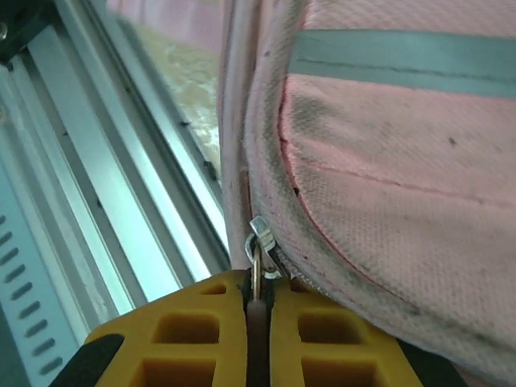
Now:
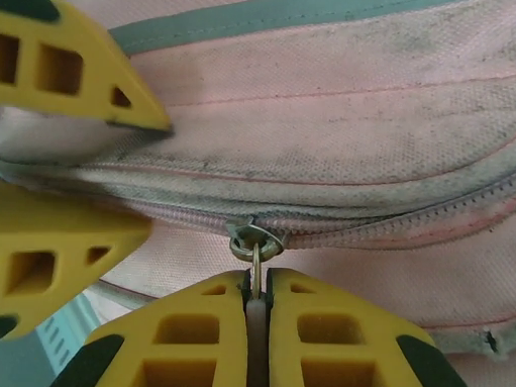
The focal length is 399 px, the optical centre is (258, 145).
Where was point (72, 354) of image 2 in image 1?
[22, 255]
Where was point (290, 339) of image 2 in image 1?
on the gripper
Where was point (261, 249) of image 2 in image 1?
moved
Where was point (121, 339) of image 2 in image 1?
on the gripper
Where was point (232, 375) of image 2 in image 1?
on the gripper
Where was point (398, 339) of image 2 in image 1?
on the gripper
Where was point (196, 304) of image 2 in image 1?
on the gripper
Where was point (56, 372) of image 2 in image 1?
out of view
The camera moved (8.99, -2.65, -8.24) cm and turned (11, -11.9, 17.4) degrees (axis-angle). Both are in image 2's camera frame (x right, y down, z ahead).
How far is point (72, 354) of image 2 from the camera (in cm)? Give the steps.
In image 1: (22, 255)
Lens distortion: small
Corrected for the turn = (22, 255) rotated by (-11, 11.9, -17.4) degrees = (160, 384)
Disparity in x = 160 - 72 = 88 px
Pixels from centre = 160 - 258 = -98 px
Depth = (focal length * move right - pixels from centre * move ahead) / disparity = (399 * 8.99 - (-98) * (-8.24)) / 88 = (3587.01 - 807.52) / 88 = 2779.49 / 88 = 31.6 cm
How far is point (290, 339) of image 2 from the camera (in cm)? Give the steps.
In image 1: it moves with the camera, so can't triangulate
Depth by eye: about 6.2 cm
